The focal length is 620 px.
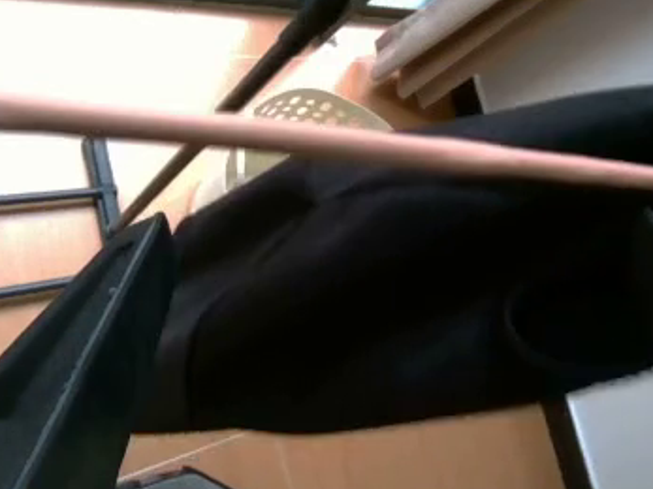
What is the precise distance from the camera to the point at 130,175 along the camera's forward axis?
1253mm

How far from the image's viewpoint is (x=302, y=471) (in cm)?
127.2

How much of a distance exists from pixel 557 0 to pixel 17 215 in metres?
1.232

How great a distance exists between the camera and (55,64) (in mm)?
1245

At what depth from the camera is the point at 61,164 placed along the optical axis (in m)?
1.198

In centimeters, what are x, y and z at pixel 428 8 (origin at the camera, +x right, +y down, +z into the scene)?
(25.0, -57.9, 150.0)

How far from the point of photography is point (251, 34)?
1.507m

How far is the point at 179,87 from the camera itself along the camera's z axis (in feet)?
4.501

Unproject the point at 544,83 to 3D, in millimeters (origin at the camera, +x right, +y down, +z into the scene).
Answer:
(575, -424, 1590)

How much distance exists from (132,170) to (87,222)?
5.60 inches

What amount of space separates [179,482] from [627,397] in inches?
43.16

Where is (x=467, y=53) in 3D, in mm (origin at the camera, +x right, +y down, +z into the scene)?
(353, -477, 1520)

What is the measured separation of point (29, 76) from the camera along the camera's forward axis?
3.981 ft

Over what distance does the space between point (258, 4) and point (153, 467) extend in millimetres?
1090

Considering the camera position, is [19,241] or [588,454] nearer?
[19,241]

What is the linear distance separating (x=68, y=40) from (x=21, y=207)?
37.1cm

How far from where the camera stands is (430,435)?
1.456 metres

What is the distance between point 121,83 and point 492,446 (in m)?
1.231

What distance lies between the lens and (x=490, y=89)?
1705mm
